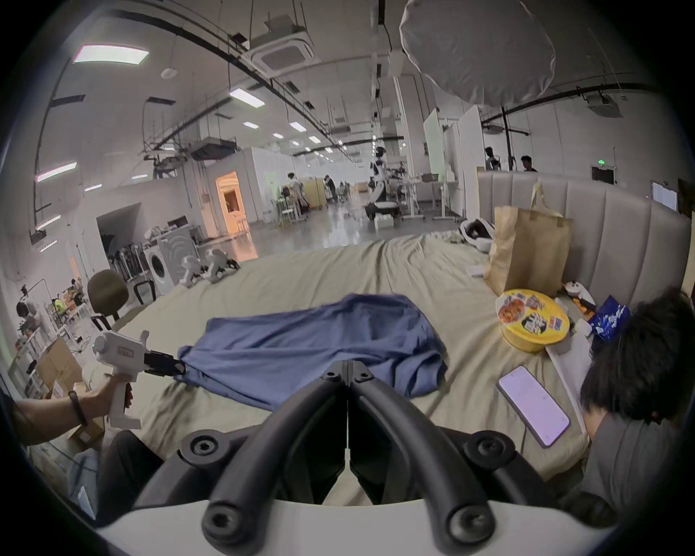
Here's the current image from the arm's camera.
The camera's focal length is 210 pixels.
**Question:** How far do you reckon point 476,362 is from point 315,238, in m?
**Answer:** 3.67

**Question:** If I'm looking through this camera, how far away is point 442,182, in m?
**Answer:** 3.27

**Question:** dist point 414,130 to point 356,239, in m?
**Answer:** 4.29

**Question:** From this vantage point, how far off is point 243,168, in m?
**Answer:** 6.00

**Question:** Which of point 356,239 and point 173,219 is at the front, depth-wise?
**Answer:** point 356,239

